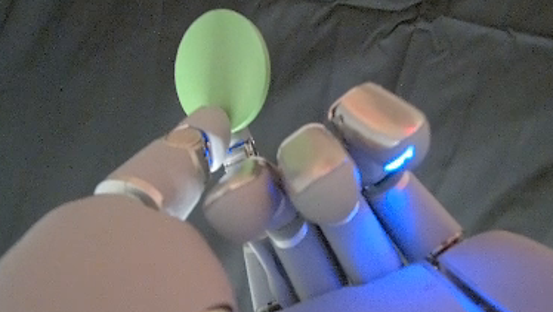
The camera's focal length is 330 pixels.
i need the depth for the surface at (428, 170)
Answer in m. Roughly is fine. The depth is 0.51 meters.
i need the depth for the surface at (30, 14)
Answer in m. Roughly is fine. The depth is 0.67 meters.
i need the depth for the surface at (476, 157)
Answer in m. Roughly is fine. The depth is 0.49 meters.
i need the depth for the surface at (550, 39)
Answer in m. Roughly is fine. The depth is 0.46 meters.
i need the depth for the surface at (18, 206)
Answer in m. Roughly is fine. The depth is 0.70 meters.
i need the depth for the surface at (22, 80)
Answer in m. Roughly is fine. The depth is 0.68 meters.
